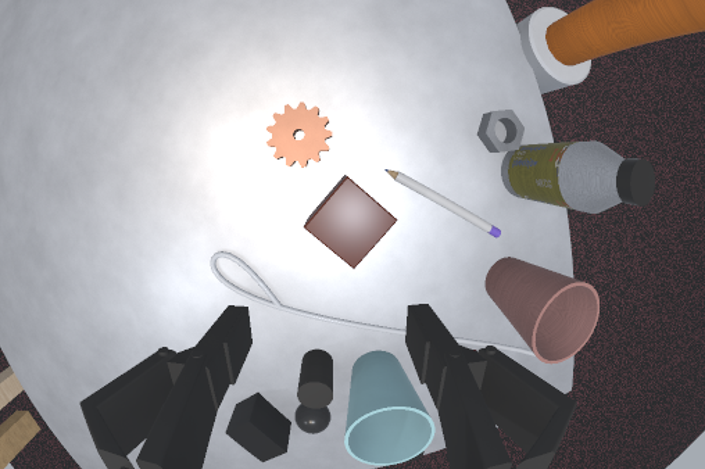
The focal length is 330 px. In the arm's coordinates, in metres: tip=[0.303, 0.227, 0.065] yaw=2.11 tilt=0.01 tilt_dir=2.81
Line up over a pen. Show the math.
Pen: pixel (444, 203)
Where the gripper would land: (330, 252)
Error right in the picture ~ 0.106 m
Error up in the picture ~ 0.046 m
Picture right, in the arm's axes = (cos(yaw), sin(yaw)) = (cos(2.11), sin(2.11)) = (-0.513, 0.858)
Picture up, in the arm's axes = (-sin(yaw), cos(yaw)) = (-0.858, -0.513)
Move = error right * picture right + error up * picture up = 0.106 * (-0.513, 0.858) + 0.046 * (-0.858, -0.513) = (-0.094, 0.067) m
Goal = tip + move = (0.303, 0.227) + (-0.094, 0.067) = (0.209, 0.294) m
Distance to move = sqrt((-0.094)**2 + 0.067**2) = 0.115 m
Lined up before the move (within 0.02 m)? 0.115 >= 0.02, so no
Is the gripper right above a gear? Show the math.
Gear: pixel (289, 129)
Where the gripper would land: (330, 252)
Error right in the picture ~ -0.033 m
Error up in the picture ~ 0.112 m
Picture right, in the arm's axes = (cos(yaw), sin(yaw)) = (cos(2.11), sin(2.11)) = (-0.513, 0.858)
Picture up, in the arm's axes = (-sin(yaw), cos(yaw)) = (-0.858, -0.513)
Move = error right * picture right + error up * picture up = -0.033 * (-0.513, 0.858) + 0.112 * (-0.858, -0.513) = (-0.079, -0.086) m
Goal = tip + move = (0.303, 0.227) + (-0.079, -0.086) = (0.224, 0.141) m
Distance to move = sqrt((-0.079)**2 + (-0.086)**2) = 0.117 m
Lined up (within 0.02 m)? 0.117 >= 0.02, so no
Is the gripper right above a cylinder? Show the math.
Cylinder: pixel (315, 379)
Where the gripper would land: (330, 252)
Error right in the picture ~ -0.016 m
Error up in the picture ~ -0.105 m
Picture right, in the arm's axes = (cos(yaw), sin(yaw)) = (cos(2.11), sin(2.11)) = (-0.513, 0.858)
Picture up, in the arm's axes = (-sin(yaw), cos(yaw)) = (-0.858, -0.513)
Move = error right * picture right + error up * picture up = -0.016 * (-0.513, 0.858) + (-0.105) * (-0.858, -0.513) = (0.098, 0.040) m
Goal = tip + move = (0.303, 0.227) + (0.098, 0.040) = (0.401, 0.267) m
Distance to move = sqrt(0.098**2 + 0.040**2) = 0.106 m
Lined up (within 0.02 m)? 0.106 >= 0.02, so no
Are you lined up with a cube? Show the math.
Cube: pixel (349, 222)
Where the gripper would land: (330, 252)
Error right in the picture ~ 0.015 m
Error up in the picture ~ 0.037 m
Picture right, in the arm's axes = (cos(yaw), sin(yaw)) = (cos(2.11), sin(2.11)) = (-0.513, 0.858)
Picture up, in the arm's axes = (-sin(yaw), cos(yaw)) = (-0.858, -0.513)
Move = error right * picture right + error up * picture up = 0.015 * (-0.513, 0.858) + 0.037 * (-0.858, -0.513) = (-0.039, -0.006) m
Goal = tip + move = (0.303, 0.227) + (-0.039, -0.006) = (0.264, 0.221) m
Distance to move = sqrt((-0.039)**2 + (-0.006)**2) = 0.039 m
Lined up (within 0.02 m)? 0.039 >= 0.02, so no
